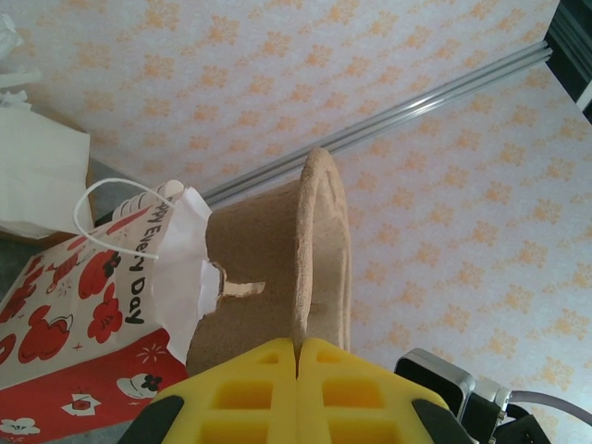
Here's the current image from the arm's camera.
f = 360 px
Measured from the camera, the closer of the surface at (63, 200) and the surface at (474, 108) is the surface at (63, 200).
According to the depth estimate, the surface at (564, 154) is 30 inches from the camera.
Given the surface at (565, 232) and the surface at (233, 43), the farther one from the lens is the surface at (565, 232).
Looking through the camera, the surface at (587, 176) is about 29 inches away.
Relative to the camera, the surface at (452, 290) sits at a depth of 30 inches.
